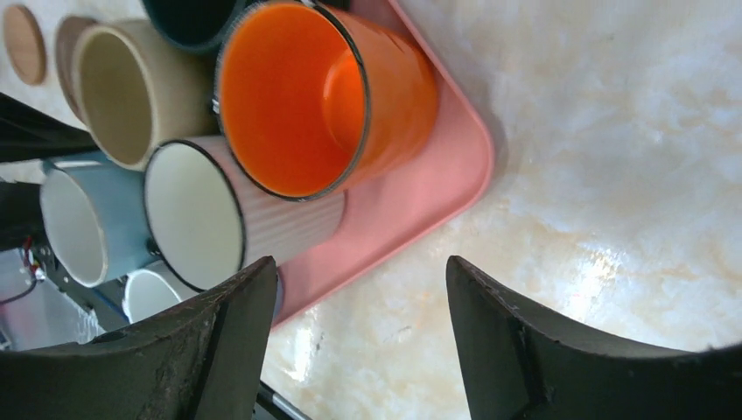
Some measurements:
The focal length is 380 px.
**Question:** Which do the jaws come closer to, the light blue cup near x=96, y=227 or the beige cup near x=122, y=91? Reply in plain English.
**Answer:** In the comparison of the light blue cup near x=96, y=227 and the beige cup near x=122, y=91, the gripper's nearest is the light blue cup.

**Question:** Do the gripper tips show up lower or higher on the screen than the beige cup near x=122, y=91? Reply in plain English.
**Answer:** In the picture, the gripper tips appear lower than the beige cup near x=122, y=91.

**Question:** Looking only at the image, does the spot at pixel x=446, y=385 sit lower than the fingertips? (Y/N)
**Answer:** Y.

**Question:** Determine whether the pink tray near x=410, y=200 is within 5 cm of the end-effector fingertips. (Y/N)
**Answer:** N

